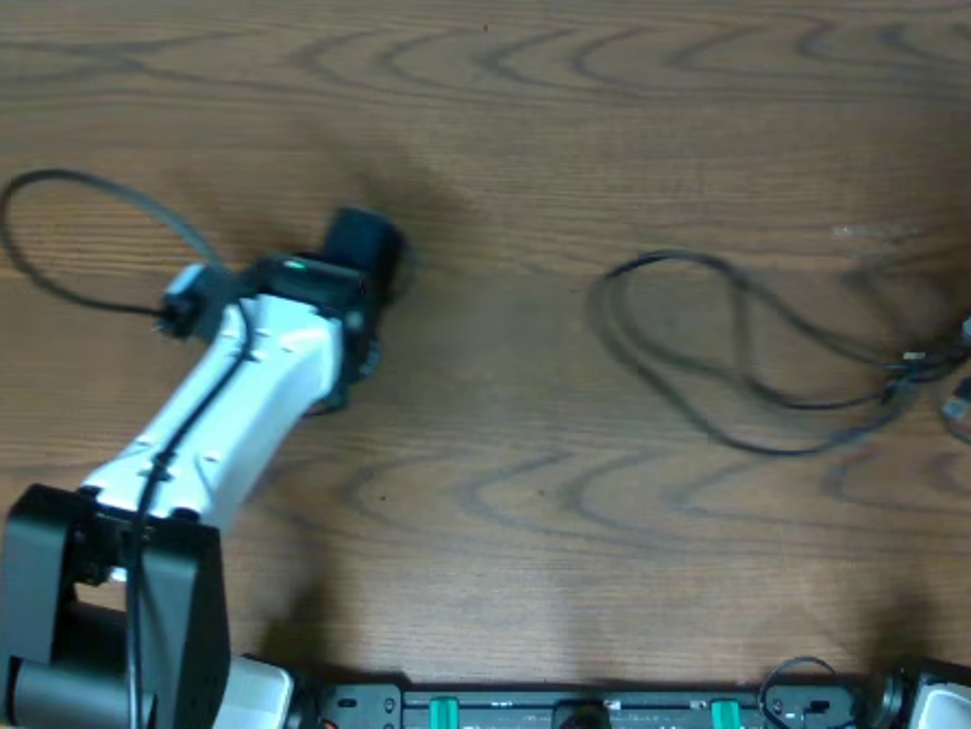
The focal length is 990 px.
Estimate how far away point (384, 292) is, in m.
0.709
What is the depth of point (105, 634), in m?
0.462
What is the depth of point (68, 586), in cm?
48.2
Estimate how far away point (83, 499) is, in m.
0.447
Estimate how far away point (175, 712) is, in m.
0.437
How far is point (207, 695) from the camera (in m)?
0.475
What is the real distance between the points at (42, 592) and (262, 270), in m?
0.237
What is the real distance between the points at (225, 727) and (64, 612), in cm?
16.7
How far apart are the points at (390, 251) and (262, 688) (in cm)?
30.8
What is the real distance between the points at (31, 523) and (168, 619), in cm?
7.4
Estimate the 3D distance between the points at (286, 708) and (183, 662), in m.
0.278
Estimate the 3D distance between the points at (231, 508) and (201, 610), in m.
0.070
